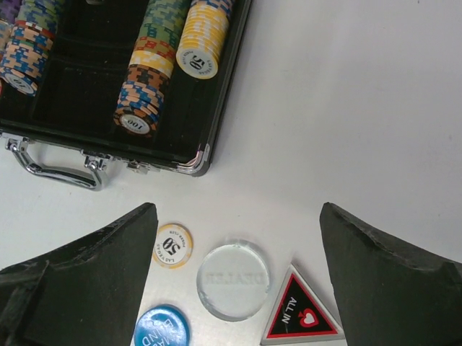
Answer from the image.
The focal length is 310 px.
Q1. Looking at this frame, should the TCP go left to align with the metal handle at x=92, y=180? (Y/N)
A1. Y

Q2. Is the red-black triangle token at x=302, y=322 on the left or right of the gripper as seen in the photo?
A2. It's right for the red-black triangle token at x=302, y=322.

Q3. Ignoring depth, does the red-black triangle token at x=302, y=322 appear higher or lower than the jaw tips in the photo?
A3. The red-black triangle token at x=302, y=322 is lower in the photo.

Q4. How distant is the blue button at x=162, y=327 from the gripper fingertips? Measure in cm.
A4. Distance is 18.3 cm.

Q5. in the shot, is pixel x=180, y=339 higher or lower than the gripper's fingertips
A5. In the shot, pixel x=180, y=339 appears lower than the gripper's fingertips.

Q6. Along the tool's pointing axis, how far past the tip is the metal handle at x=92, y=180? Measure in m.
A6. 0.108 m forward.

